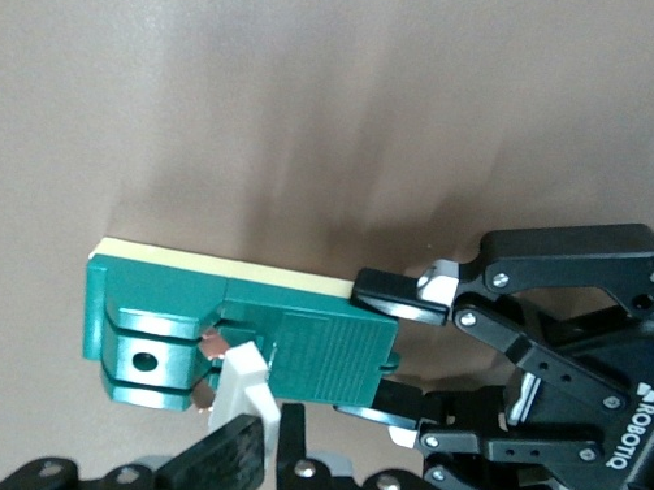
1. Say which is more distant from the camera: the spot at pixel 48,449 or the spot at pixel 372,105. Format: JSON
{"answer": "spot at pixel 48,449"}
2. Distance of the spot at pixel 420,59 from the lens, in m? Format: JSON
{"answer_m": 0.185}
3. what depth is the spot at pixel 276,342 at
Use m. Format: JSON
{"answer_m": 0.187}
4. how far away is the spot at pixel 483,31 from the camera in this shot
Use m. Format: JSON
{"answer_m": 0.184}
